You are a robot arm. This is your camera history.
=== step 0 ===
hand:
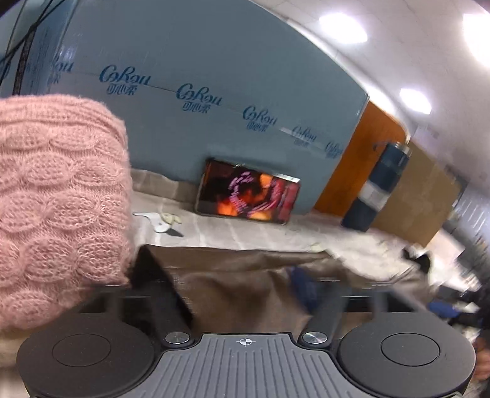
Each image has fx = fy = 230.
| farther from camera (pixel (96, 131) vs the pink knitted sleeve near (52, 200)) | Pixel (96, 131) |
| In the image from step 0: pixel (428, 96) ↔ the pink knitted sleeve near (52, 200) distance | 187 in |
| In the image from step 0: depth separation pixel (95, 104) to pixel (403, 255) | 13 in |
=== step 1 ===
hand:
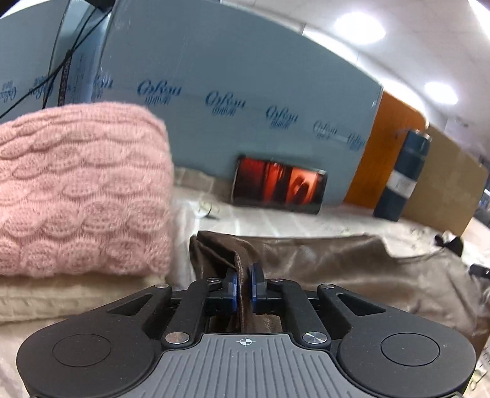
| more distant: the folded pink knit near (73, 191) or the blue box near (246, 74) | The blue box |
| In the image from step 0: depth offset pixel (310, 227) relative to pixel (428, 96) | -99 in |
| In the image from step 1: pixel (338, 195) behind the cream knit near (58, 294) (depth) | 14 in |
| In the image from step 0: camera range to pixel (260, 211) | 13 in |
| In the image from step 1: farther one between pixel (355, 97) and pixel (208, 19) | Pixel (355, 97) |
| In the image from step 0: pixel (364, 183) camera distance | 19 in |
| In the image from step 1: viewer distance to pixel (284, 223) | 12 in |
